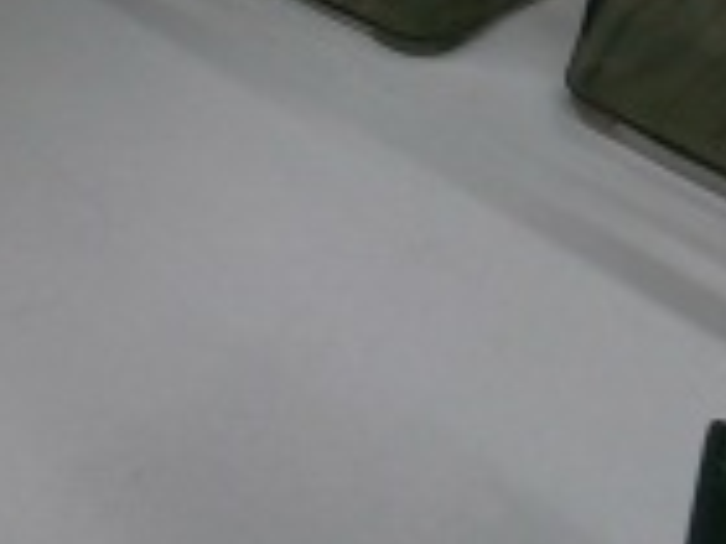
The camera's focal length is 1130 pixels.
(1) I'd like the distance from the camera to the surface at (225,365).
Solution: From the lens, the surface at (225,365) is about 17.4 centimetres away.
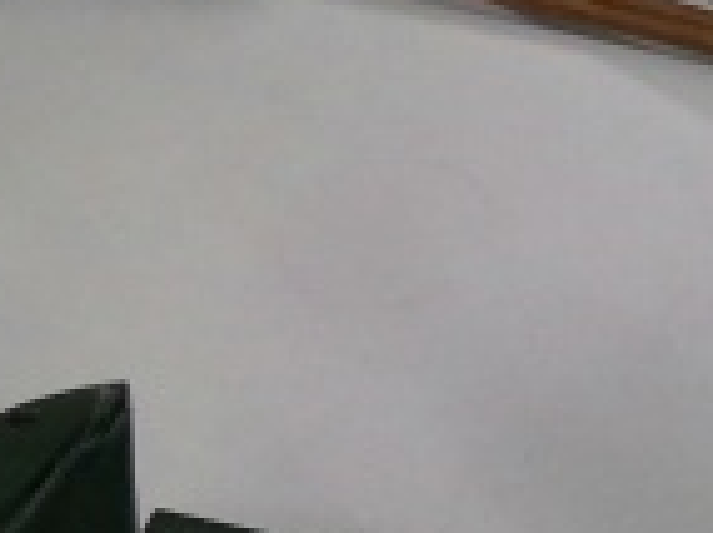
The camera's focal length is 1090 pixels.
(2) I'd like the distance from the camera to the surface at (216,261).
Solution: From the lens, the surface at (216,261) is about 20.1 centimetres away.
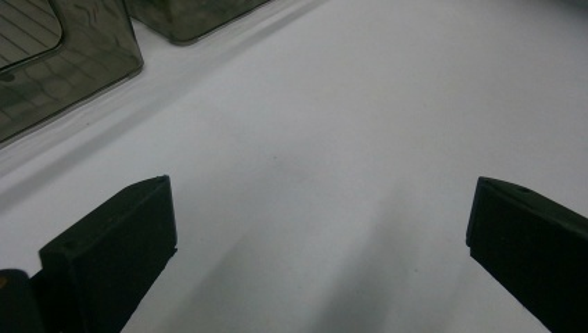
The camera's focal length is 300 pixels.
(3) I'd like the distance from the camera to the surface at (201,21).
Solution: From the lens, the surface at (201,21) is about 19.3 centimetres away.
